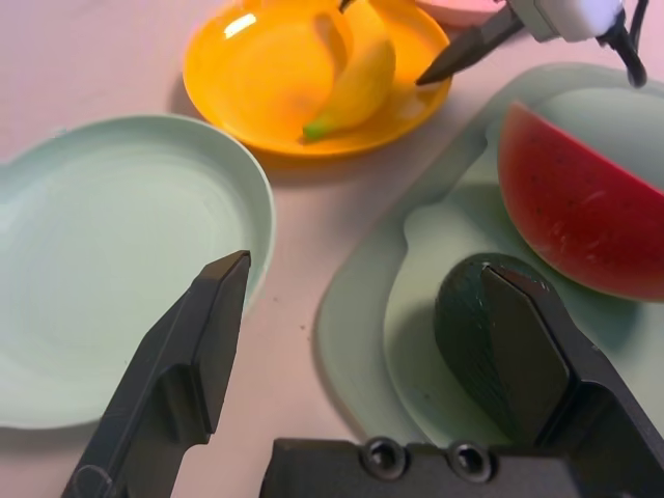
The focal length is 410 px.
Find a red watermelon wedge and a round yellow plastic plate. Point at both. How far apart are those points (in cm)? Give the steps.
Red watermelon wedge: pixel (591, 218), depth ≈ 18.0 cm
Round yellow plastic plate: pixel (264, 62), depth ≈ 33.6 cm
Gap across the image ≈ 22.2 cm
Depth gap = 33.6 - 18.0 = 15.6 cm
Straight-line distance = √(gap across the image² + depth gap²) = √(22.2² + 15.6²) = 27.1 cm
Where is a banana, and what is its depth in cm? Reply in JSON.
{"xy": [363, 85], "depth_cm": 28.2}
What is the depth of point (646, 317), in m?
0.201
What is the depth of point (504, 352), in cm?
10.8
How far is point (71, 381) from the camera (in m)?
0.201
